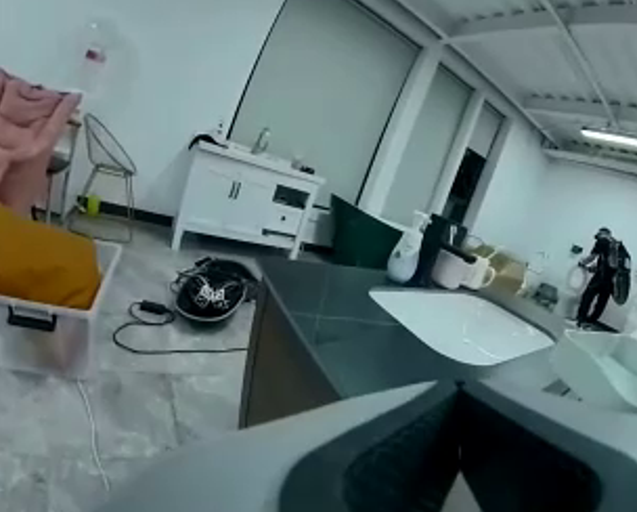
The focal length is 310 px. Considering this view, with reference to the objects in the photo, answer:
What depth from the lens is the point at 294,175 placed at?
2.65 metres

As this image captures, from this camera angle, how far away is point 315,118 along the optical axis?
3149 millimetres

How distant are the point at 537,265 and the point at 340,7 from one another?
459.0 centimetres

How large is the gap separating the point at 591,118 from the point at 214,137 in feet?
14.21

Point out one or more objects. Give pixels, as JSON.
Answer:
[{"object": "tray", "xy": [619, 366]}]

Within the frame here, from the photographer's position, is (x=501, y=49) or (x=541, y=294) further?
(x=541, y=294)

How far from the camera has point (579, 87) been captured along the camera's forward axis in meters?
2.54

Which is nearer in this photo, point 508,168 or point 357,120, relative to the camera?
point 357,120

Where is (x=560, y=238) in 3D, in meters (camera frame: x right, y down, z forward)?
(3.955, -0.245, 4.182)

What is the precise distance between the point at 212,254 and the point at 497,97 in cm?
410.5

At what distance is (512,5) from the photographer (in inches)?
77.64

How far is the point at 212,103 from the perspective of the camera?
2681 millimetres

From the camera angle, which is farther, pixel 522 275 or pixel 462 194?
pixel 462 194

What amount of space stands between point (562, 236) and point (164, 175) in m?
5.50

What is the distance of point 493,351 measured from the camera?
0.50 meters

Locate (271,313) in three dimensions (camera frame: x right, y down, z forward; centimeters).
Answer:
(-8.2, 9.8, 57.4)

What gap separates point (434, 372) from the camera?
0.41 m

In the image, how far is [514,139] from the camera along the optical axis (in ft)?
13.25
